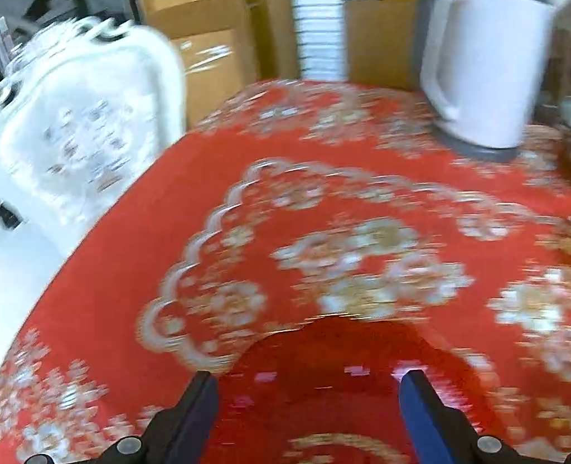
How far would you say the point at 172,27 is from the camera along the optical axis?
3.176 ft

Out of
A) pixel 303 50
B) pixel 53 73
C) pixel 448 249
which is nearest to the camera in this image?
pixel 448 249

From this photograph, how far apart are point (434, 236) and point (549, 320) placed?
0.459 ft

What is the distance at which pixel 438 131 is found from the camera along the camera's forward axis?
17.37 inches

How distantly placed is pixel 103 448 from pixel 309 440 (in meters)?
0.17

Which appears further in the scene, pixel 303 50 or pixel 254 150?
pixel 303 50

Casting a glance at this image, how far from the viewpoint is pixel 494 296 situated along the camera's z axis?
0.846ft

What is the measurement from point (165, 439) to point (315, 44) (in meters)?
1.11

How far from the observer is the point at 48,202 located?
24.72 inches

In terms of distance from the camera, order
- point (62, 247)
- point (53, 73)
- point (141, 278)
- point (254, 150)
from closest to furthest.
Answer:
point (141, 278) < point (254, 150) < point (53, 73) < point (62, 247)

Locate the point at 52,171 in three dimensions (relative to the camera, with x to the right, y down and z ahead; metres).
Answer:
(-0.502, -0.151, 0.613)

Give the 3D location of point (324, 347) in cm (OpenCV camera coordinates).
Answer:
(2.6, 7.6, 21.7)

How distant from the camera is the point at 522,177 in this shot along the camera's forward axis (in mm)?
370

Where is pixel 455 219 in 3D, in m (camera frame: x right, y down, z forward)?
(0.176, -0.018, 0.328)

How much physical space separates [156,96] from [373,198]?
57.9 centimetres

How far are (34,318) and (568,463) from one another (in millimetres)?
456

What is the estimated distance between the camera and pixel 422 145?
0.43 meters

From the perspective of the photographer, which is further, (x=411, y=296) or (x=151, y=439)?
(x=411, y=296)

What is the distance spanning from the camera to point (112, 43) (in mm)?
586

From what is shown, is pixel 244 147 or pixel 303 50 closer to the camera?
pixel 244 147

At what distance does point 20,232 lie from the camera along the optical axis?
6.061 ft

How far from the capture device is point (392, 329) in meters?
0.21

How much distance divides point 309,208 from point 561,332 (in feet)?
0.92
